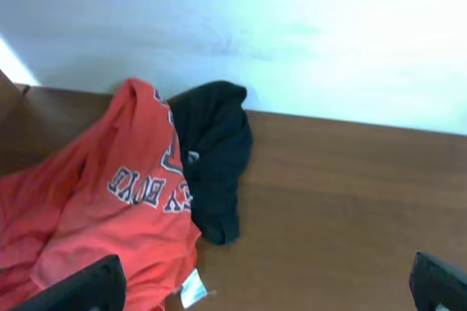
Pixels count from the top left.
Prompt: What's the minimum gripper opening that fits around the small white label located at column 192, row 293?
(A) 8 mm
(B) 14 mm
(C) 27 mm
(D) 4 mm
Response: C

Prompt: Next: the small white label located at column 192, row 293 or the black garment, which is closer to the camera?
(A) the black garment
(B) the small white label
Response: B

